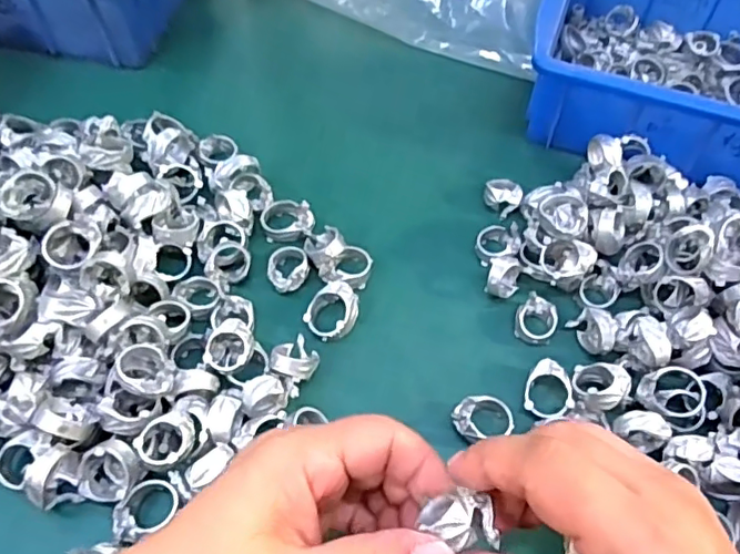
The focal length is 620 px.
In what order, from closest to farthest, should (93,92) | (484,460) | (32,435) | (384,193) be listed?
(484,460)
(32,435)
(384,193)
(93,92)

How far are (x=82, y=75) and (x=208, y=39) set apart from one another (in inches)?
3.79

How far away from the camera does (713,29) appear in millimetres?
470

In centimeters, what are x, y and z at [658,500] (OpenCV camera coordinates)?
(8.5, 6.6, 17.7)

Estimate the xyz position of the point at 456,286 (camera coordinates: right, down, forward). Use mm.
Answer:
(52, 6, 366)

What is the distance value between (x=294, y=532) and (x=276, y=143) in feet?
0.953

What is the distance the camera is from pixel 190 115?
44.6 centimetres

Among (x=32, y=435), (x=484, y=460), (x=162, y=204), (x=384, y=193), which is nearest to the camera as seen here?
(x=484, y=460)

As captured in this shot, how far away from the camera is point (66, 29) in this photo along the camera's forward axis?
44.7cm

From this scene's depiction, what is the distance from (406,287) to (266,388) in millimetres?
103

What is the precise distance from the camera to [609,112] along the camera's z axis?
1.266 ft

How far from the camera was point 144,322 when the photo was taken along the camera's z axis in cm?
32.0

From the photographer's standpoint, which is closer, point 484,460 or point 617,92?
point 484,460

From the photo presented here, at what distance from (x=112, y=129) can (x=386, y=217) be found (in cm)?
17.5

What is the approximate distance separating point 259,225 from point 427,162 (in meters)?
0.124

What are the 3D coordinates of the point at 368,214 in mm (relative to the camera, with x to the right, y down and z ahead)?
(0, -40, 396)

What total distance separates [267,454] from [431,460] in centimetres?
5.9

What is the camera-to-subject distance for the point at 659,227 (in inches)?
13.94

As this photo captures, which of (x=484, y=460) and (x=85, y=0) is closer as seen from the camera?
(x=484, y=460)

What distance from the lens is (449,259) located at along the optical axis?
1.235 feet

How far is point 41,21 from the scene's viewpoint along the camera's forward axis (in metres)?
0.450

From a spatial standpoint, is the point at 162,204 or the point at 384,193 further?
the point at 384,193

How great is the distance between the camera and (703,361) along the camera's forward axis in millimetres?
318
